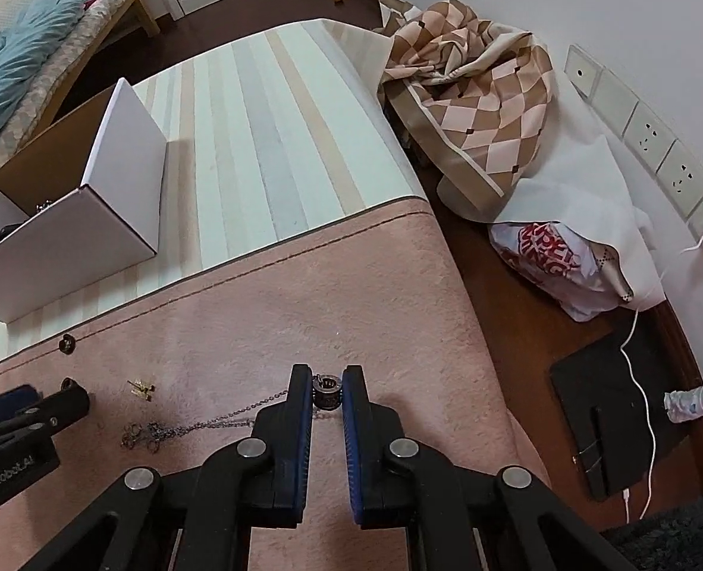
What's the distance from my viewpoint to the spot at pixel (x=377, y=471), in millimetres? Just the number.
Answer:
72
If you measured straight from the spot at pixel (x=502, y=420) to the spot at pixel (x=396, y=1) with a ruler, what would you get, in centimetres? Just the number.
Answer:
100.1
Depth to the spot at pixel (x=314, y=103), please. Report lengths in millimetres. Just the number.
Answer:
242
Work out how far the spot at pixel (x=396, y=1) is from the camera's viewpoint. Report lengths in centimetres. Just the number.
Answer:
74.2
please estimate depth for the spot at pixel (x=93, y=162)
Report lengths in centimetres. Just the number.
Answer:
14.5
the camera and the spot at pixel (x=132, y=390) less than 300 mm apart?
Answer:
Yes
